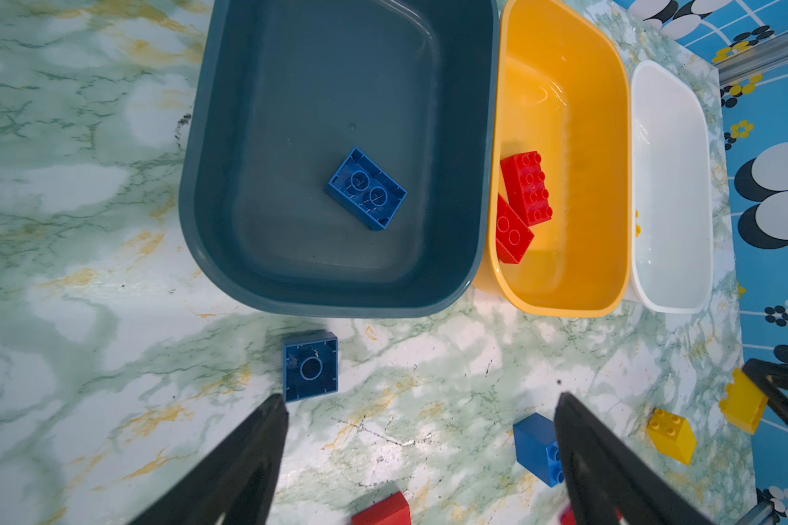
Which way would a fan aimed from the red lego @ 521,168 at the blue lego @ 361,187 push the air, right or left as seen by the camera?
left
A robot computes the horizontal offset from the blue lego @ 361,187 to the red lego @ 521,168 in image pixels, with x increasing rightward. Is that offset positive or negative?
positive
